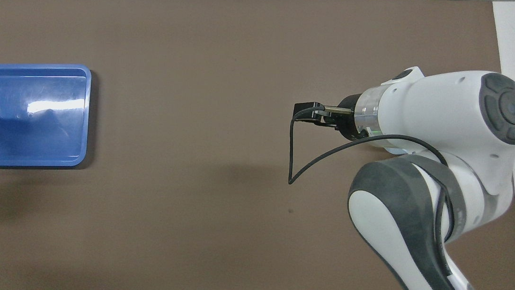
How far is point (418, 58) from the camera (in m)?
0.923
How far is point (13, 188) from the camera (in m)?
0.844
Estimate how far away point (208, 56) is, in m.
0.912
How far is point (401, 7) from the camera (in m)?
0.934
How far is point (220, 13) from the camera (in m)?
0.930
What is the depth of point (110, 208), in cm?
84.6
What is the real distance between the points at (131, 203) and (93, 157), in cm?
15.7
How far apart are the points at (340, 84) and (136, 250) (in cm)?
69.7
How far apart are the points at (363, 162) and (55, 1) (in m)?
0.970
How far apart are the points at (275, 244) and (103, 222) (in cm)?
44.4
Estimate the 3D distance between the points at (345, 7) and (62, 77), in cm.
82.0
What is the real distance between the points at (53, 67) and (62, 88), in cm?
6.0
